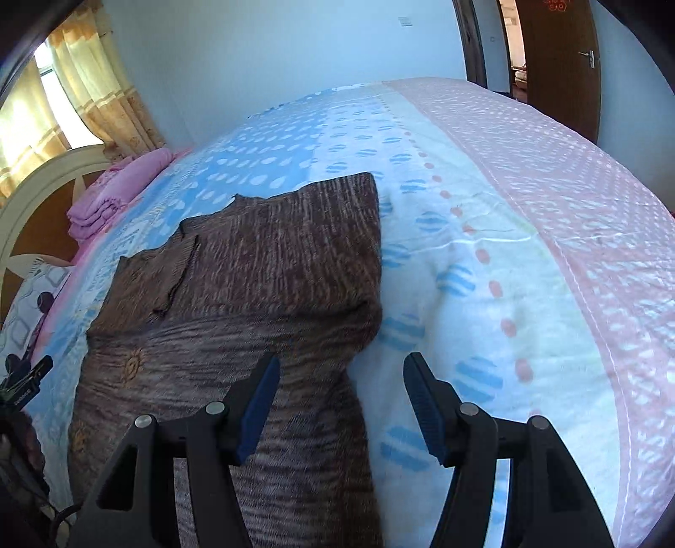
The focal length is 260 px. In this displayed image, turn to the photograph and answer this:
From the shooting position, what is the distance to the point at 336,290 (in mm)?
185

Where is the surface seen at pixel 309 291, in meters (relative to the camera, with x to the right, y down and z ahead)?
(-0.023, 0.002, 0.193)

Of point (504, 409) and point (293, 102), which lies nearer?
point (504, 409)

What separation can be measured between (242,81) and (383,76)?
3.682 ft

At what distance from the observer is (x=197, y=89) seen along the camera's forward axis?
143.5cm

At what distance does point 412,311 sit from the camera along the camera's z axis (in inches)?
6.55

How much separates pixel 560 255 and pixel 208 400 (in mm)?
294

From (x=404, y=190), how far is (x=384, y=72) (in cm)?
198.9

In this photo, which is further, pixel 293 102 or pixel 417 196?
pixel 293 102

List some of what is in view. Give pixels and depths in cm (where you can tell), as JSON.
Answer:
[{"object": "sweater", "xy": [252, 274], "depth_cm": 22.3}, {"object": "brown door", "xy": [561, 63]}]

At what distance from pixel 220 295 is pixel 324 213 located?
12.5cm

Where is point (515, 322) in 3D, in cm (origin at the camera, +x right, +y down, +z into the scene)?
(11.3, 2.1, 13.8)

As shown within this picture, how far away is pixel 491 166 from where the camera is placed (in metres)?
0.26

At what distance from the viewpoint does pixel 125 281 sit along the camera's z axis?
12.30 inches

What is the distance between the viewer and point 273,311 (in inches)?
7.50

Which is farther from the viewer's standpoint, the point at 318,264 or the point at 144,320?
the point at 144,320

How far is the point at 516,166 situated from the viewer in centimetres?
24.5

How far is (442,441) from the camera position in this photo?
2.51 inches
